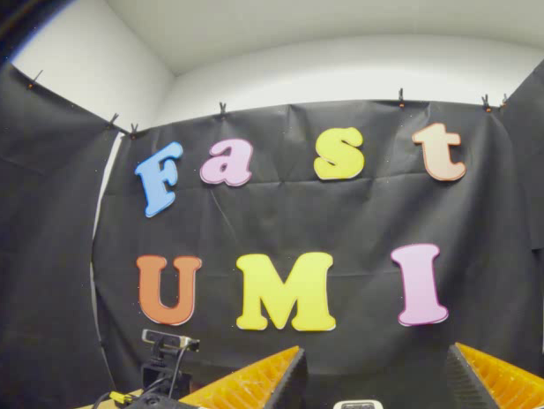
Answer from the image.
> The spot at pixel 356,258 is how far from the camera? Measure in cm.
~87.2 cm.
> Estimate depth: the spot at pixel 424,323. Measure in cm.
~69.5 cm.
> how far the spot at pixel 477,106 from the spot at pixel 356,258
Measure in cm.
~92.3 cm.
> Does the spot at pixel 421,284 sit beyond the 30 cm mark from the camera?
Yes.
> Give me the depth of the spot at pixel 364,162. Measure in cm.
~98.4 cm.
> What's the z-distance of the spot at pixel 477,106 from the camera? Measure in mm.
~924 mm.
